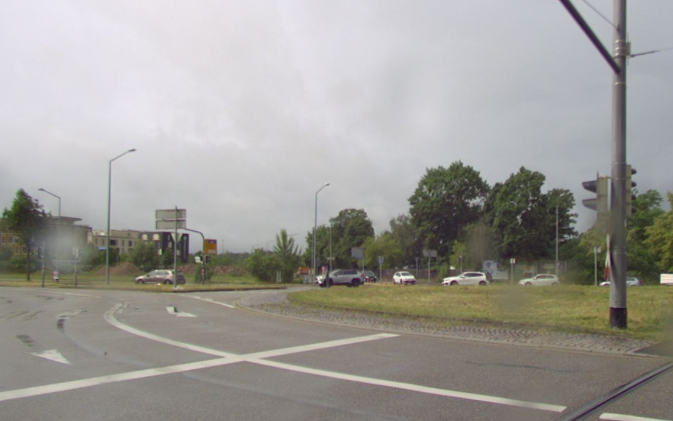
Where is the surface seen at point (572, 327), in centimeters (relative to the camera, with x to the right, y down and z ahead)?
(533, 257, 1337)

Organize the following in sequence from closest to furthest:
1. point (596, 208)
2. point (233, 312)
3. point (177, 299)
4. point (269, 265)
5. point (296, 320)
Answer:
point (596, 208), point (296, 320), point (233, 312), point (177, 299), point (269, 265)

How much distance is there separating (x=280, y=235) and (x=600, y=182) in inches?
2378

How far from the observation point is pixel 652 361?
9146 mm

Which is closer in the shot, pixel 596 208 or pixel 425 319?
pixel 596 208

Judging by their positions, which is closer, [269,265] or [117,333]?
[117,333]

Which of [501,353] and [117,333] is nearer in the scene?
[501,353]

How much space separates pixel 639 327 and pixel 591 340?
2581 mm

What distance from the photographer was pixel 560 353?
10.1 meters

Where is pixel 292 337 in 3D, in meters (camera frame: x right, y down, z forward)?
(-0.94, 2.64, 12.86)

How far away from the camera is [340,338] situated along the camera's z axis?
1267 cm

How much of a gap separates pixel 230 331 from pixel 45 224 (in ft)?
225

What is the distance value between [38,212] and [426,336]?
233 ft

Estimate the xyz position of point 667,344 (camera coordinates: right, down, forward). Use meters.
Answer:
(6.07, 2.37, 10.76)

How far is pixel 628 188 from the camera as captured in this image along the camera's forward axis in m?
12.6

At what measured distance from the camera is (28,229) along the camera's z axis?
7131cm

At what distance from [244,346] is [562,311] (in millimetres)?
11517

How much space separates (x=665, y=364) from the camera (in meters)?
8.94

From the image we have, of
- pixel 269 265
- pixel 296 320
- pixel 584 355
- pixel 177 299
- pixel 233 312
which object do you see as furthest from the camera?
pixel 269 265

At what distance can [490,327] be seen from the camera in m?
13.2

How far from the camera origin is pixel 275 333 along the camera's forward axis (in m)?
14.1

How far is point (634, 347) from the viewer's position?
10860 millimetres

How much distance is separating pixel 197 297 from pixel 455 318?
2537cm
